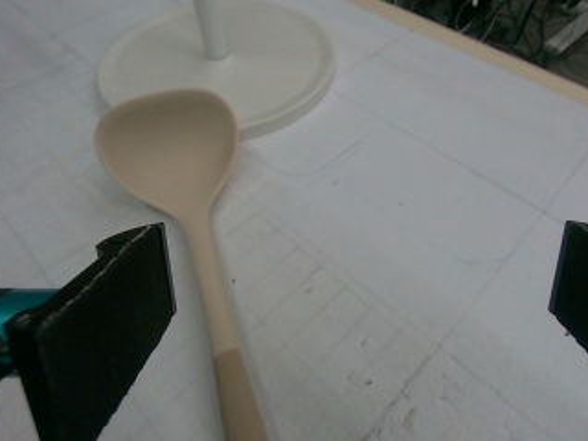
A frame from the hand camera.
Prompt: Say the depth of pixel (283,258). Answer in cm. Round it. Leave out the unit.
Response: 24

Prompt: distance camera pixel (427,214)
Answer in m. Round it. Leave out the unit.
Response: 0.26

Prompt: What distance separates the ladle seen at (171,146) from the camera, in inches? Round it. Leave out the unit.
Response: 11

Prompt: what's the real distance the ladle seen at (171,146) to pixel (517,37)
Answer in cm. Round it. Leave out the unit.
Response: 162

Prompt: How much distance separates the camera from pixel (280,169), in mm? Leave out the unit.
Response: 287

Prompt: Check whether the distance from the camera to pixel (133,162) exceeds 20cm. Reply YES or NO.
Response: YES.

